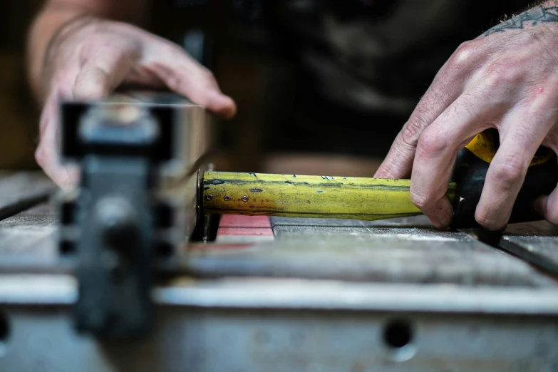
- To grasp the black machine part seen at (114, 214), what opening width is needed? Measure in cm.
= 5.3
- how long the black machine part seen at (114, 214) in real life
Measure in cm.
= 13.0
- Depth estimate for the black machine part seen at (114, 214), please. Measure in cm.
= 33.0
